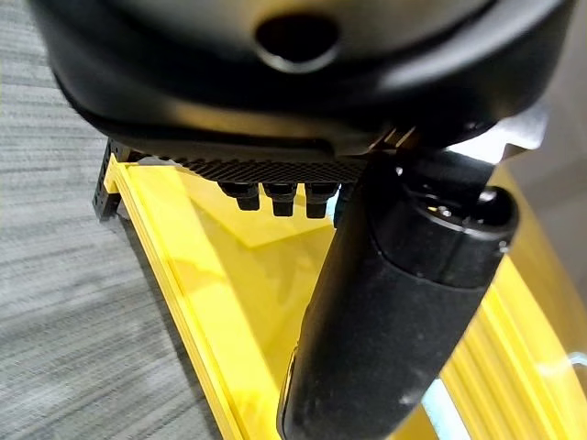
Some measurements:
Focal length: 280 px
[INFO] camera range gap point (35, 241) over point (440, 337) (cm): 39
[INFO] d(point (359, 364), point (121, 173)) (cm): 48
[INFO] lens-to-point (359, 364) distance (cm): 8
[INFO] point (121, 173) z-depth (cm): 43
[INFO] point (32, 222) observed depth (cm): 47
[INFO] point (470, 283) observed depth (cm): 7
